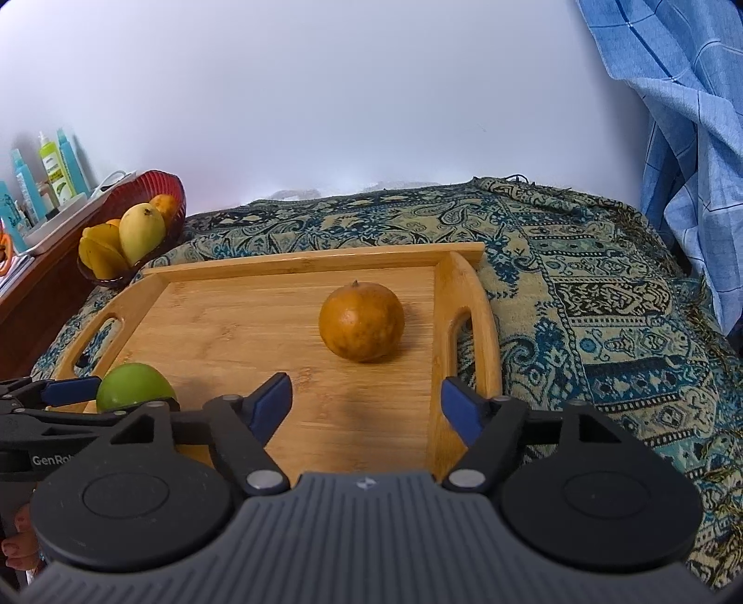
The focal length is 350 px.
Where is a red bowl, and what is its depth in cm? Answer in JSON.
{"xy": [153, 183], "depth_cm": 50.2}
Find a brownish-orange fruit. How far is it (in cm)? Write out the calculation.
Location: (362, 317)
Edge pixels: (319, 317), (404, 326)
Size in the image = √((404 − 319)² + (326 − 317)²) = 85 px
True size ≈ 5.3 cm
Distance from the camera = focal length × true size ÷ size in the image = 350 × 5.3 ÷ 85 = 21.8 cm
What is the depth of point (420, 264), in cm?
29.5
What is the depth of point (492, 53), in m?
0.40
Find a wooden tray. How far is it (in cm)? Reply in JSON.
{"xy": [218, 325], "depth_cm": 28.6}
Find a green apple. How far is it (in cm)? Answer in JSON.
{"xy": [127, 384], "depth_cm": 17.3}
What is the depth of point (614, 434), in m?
0.06
